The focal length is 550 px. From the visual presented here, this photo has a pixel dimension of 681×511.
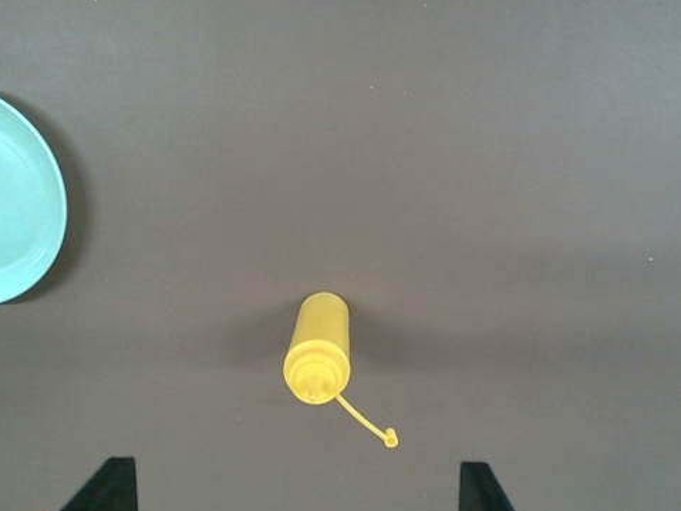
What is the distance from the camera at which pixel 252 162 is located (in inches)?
19.42

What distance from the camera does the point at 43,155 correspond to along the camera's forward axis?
480 mm

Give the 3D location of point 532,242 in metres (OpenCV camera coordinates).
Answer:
(0.176, -0.011, 0.506)

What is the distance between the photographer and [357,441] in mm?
555

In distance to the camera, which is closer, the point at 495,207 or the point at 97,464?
the point at 495,207

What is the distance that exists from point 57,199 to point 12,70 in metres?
0.116

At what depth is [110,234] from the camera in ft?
1.671

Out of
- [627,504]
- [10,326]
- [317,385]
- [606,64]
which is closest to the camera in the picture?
[317,385]

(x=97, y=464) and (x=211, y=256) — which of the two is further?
(x=97, y=464)

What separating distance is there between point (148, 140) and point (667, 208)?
1.547ft

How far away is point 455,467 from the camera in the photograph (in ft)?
1.839

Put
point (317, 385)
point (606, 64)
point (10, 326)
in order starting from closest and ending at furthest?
point (317, 385) → point (606, 64) → point (10, 326)

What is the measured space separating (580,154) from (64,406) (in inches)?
21.75

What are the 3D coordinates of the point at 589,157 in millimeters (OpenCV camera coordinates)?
(221, -87, 489)

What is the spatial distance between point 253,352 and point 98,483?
0.406 m

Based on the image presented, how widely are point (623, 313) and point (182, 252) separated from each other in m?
0.421

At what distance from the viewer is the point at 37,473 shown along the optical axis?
1.860ft

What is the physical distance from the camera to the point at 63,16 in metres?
0.468

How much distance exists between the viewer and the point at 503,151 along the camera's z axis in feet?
1.603

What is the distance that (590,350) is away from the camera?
1.738 ft

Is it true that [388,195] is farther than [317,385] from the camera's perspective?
Yes

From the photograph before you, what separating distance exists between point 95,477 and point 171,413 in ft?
1.454

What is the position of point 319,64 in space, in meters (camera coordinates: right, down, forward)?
(-0.018, -0.162, 0.474)
